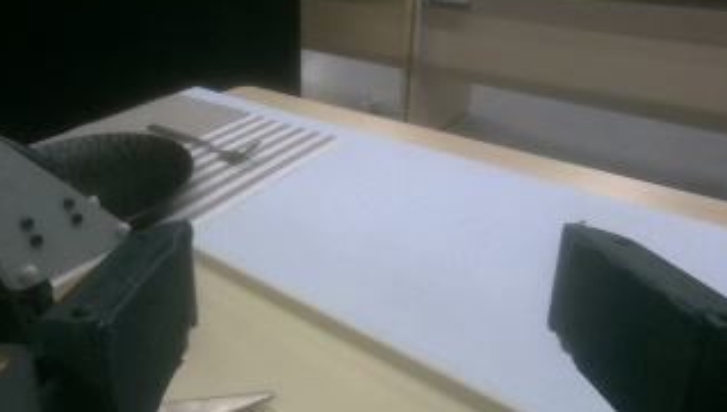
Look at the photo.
Prompt: Please tell me whether the spot at 434,319 or the spot at 636,155 is farther from the camera.
Response: The spot at 636,155.

Prompt: Please tell me whether the spot at 618,33 or the spot at 137,139 is farther from the camera.
Response: The spot at 618,33.

Prompt: Please tell me whether the spot at 662,87 or the spot at 532,119 is farther from the camera.
Response: The spot at 532,119.

Prompt: Guess how far the spot at 26,228 is from the lens. Report lengths in m. Round it.
Response: 0.2 metres.

Prompt: Based on this photo, what's the distance between the spot at 618,33 and the spot at 26,228? Report lengths in m. Round it.
Response: 1.7 metres.

Prompt: distance the spot at 137,139 and the spot at 662,87
Report lengths in m. Round it.
Response: 1.5 metres.

Prompt: So how far is the spot at 532,119 from the spot at 434,319? Report lengths in m. Round it.
Response: 1.7 metres.

